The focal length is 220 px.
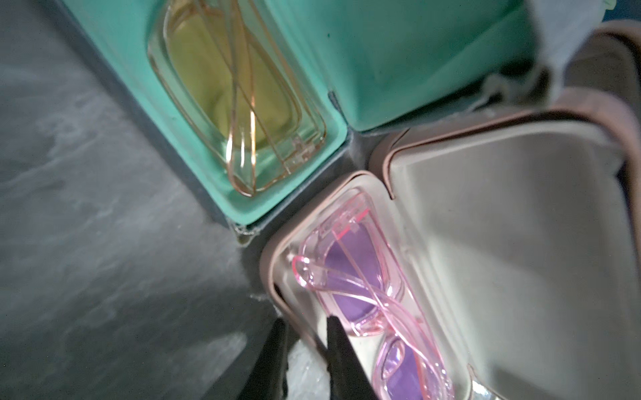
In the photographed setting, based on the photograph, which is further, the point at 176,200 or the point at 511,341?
the point at 511,341

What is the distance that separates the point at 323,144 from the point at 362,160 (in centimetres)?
4.0

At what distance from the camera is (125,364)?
0.071 meters

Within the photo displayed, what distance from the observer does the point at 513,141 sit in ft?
0.225

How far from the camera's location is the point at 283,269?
0.090m

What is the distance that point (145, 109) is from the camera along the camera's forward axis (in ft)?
0.220

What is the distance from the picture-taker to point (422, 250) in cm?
12.0

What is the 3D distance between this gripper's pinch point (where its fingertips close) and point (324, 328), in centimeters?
0.5

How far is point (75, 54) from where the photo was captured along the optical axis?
0.216ft

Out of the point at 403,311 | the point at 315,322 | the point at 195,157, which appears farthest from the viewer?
the point at 403,311

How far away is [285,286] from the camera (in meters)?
0.090

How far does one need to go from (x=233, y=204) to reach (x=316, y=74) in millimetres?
53

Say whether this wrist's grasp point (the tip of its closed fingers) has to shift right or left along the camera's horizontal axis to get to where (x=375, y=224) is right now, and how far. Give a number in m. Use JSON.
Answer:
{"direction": "right", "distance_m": 0.030}

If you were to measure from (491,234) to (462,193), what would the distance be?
20 millimetres

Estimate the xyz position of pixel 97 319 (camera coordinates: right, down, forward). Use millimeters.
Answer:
(-66, 34, 68)

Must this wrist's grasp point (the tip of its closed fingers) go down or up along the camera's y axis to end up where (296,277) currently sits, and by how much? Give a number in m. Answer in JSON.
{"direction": "up", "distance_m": 0.021}

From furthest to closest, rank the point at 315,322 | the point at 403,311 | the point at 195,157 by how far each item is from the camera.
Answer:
the point at 403,311, the point at 315,322, the point at 195,157

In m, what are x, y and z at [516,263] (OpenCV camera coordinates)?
(0.081, 0.024, 0.089)

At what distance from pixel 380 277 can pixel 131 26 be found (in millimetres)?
128

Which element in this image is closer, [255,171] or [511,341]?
[255,171]

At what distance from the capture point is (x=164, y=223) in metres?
0.077

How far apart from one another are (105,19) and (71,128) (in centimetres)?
3.1

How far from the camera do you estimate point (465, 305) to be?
12.6 cm

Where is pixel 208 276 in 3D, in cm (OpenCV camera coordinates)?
(-3.9, 2.7, 8.3)

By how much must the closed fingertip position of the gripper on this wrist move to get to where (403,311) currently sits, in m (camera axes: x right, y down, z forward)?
(0.048, 0.006, 0.024)

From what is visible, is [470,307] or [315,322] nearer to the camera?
[315,322]

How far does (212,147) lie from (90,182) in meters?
0.036
